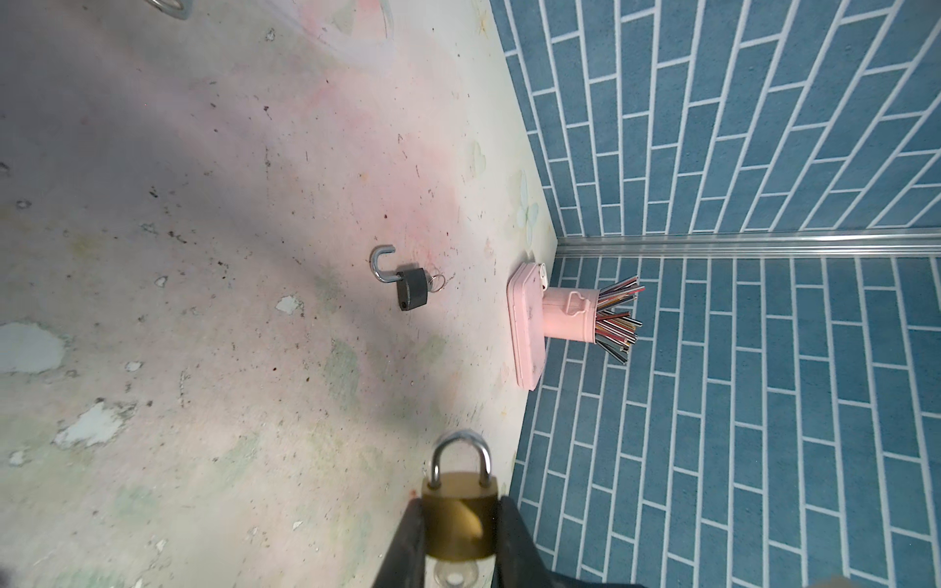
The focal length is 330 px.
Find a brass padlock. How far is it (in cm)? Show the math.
Position in the image: (458, 495)
Endpoints: (422, 495), (497, 495)
Size in pixels = 497 - 422 = 75 px
True size ~ 2.0 cm
Distance = focal length * true size / size in pixels = 330 * 2.0 / 75 = 8.8 cm
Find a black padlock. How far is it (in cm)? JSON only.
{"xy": [413, 284], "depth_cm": 28.6}
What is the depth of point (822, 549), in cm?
46.5
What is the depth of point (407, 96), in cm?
27.6
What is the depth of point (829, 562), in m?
0.458
